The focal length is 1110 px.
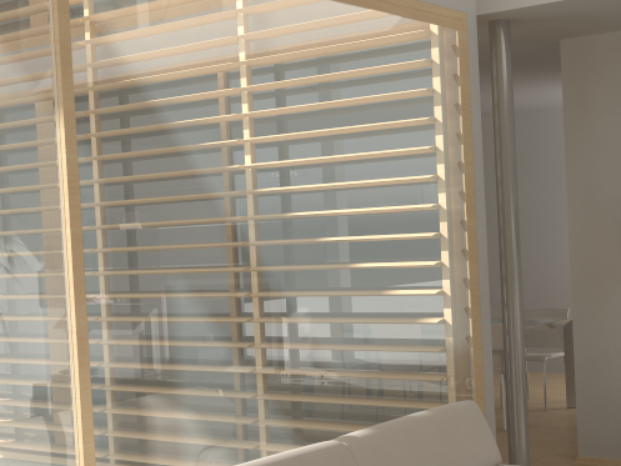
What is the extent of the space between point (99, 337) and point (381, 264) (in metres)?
1.70

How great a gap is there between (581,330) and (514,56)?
77.8 inches

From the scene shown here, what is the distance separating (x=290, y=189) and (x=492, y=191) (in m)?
7.10

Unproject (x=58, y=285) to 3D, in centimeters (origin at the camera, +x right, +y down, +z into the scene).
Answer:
(-85, 18, 390)

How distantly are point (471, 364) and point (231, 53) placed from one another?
2.27 metres

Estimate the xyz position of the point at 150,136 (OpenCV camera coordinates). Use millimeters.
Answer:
(-587, -355, 4210)

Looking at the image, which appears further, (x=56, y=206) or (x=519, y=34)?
(x=519, y=34)

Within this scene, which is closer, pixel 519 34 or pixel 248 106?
pixel 248 106

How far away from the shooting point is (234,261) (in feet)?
14.8

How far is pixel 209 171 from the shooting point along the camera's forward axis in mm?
4437

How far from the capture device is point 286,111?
189 inches

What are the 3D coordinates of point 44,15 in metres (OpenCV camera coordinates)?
(-0.89, -0.74, 3.91)

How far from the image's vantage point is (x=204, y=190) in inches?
174

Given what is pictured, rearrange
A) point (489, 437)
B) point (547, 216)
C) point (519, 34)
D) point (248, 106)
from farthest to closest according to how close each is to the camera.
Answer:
point (547, 216) → point (519, 34) → point (248, 106) → point (489, 437)

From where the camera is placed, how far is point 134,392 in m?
4.10

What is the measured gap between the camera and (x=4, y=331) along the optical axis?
3729mm

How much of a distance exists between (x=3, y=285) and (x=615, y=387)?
13.9ft

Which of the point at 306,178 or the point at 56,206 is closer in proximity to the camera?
the point at 56,206

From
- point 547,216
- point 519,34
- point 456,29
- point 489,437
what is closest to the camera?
point 489,437

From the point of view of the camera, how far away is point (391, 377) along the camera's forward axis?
5311 mm

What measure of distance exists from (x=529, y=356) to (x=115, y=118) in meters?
5.76

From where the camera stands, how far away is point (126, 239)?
4.10 m

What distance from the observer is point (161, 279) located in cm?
422
